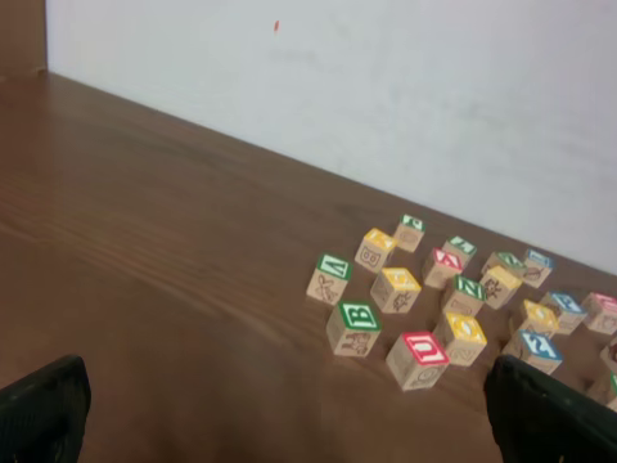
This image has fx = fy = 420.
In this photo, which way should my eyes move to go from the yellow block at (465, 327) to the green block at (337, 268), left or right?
Left.

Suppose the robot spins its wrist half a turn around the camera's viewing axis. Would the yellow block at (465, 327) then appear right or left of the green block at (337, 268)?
Left.

